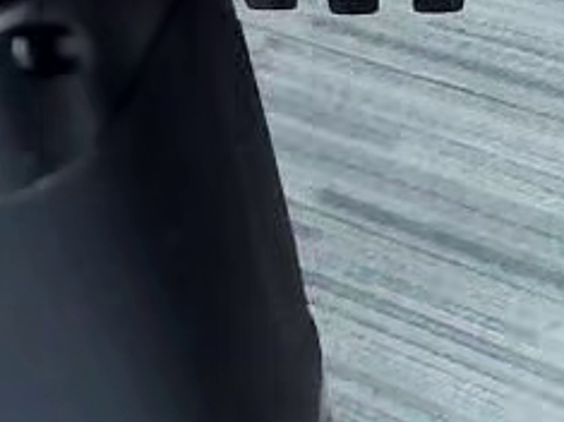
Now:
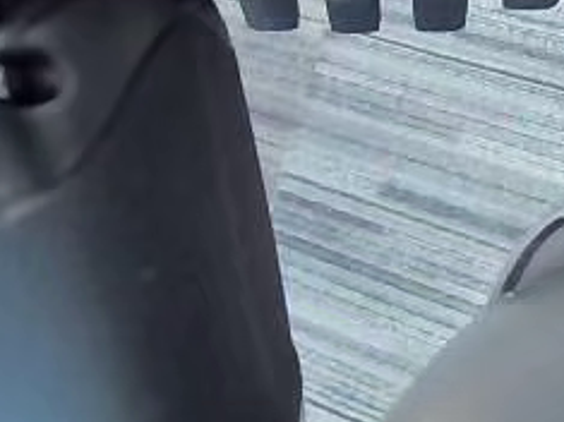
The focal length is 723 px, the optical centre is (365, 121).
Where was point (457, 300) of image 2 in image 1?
[389, 305]
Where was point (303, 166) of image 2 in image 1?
hidden
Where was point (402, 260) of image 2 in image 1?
[337, 264]
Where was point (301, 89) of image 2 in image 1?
hidden
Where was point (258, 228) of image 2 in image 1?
on the gripper
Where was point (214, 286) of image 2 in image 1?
on the gripper
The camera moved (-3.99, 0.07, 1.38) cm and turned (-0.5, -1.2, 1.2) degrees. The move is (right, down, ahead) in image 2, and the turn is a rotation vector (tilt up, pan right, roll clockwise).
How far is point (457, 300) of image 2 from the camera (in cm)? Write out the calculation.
Same point in image 1: (389, 305)
Lens distortion: small
With the camera's turn undone = (389, 305) rotated by (0.5, 1.2, -1.2) degrees = (408, 298)
Shift in x = 408 - 457 = -49 px
Pixels from centre = 408 - 365 = 43 px
Depth = (focal length · move right - pixels from centre · move ahead) / shift = (723 · (-3.99) - 43 · 1.38) / (-49) = (-2884.77 - 59.34) / (-49) = -2944.11 / (-49) = 60.1 cm
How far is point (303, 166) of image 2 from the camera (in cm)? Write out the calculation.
Same point in image 1: hidden, so can't triangulate
Estimated depth ≈ 64.2 cm
